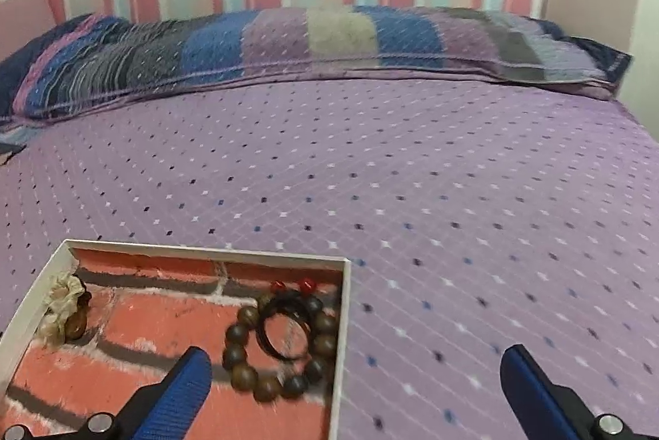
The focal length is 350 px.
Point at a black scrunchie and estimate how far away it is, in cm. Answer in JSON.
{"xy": [287, 303], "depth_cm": 28.6}
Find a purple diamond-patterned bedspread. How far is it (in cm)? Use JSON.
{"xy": [494, 218], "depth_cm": 39.4}
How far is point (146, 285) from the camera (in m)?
0.312
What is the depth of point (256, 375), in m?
0.239
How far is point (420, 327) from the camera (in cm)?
28.9
